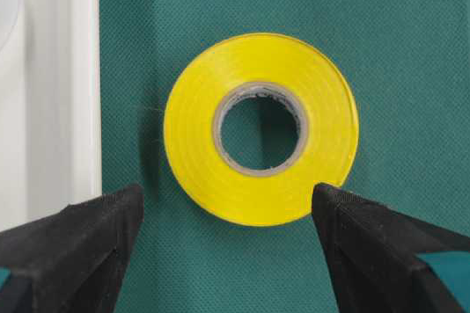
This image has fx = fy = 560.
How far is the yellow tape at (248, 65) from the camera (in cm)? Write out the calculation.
Actual size ≈ 7.2 cm
Opposite edges: (164, 129), (357, 129)
Apparent size = 357 - 164 = 193 px
Depth = focal length × actual size / apparent size = 560 × 7.2 / 193 = 20.9 cm
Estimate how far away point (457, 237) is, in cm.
11.2
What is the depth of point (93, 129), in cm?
18.8
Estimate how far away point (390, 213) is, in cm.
13.1
